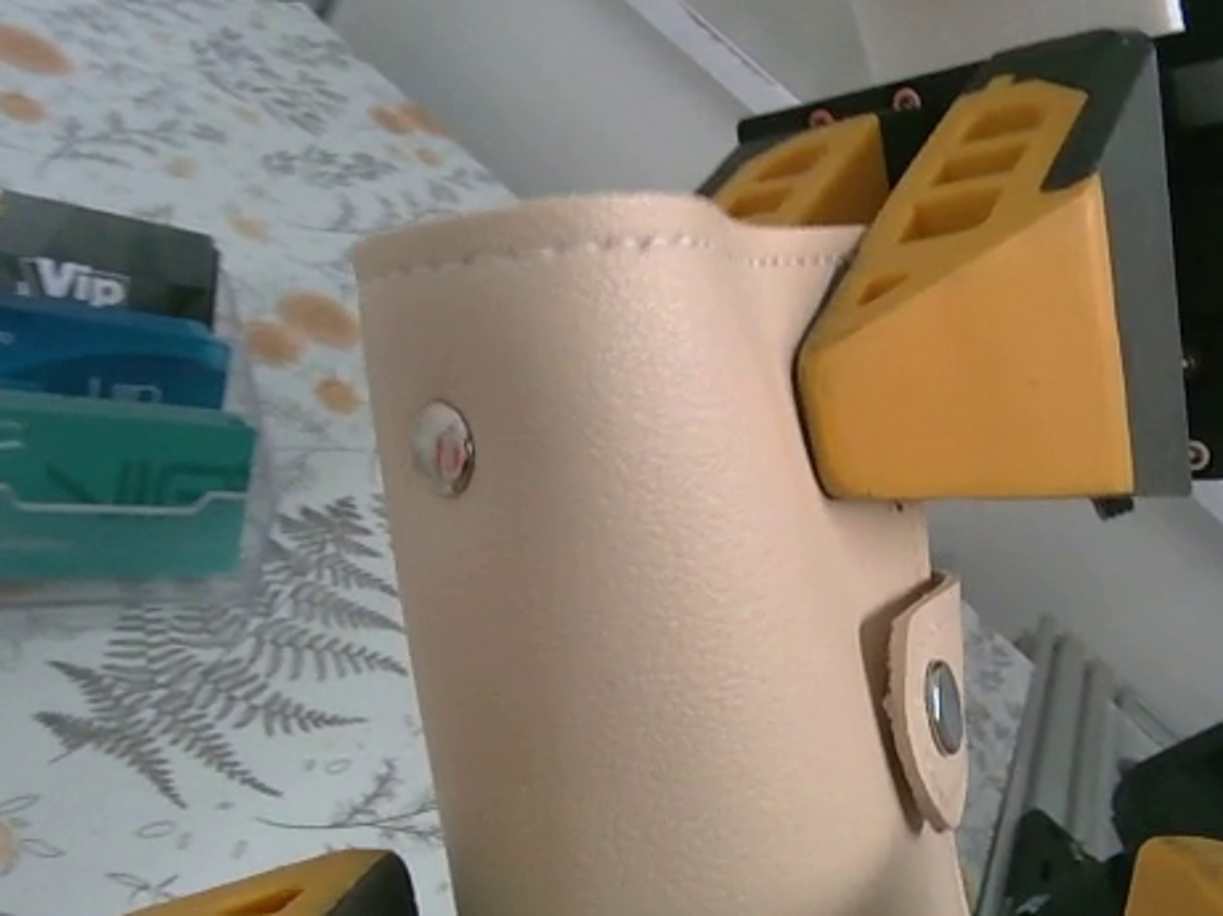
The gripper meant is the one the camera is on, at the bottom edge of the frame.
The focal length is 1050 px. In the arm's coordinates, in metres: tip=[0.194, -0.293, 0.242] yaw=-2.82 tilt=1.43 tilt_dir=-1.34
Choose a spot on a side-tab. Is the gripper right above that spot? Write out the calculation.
Side-tab: pixel (929, 715)
Where the gripper would land: (768, 896)
Offset right in the image ≈ 0.011 m
Offset up in the image ≈ 0.017 m
Image right, in the arm's axes = (cos(yaw), sin(yaw)) = (cos(-2.82), sin(-2.82)) = (-0.949, -0.316)
Image up, in the arm's axes = (-sin(yaw), cos(yaw)) = (0.316, -0.949)
Move = offset right × image right + offset up × image up = 0.011 × (-0.949, -0.316) + 0.017 × (0.316, -0.949) = (-0.005, -0.020) m
New position = tip + move = (0.194, -0.293) + (-0.005, -0.020) = (0.189, -0.313) m
Length of the move = √((-0.005)² + (-0.020)²) = 0.021 m
Lined up (within 0.02 m)? 0.021 ≥ 0.02, so no
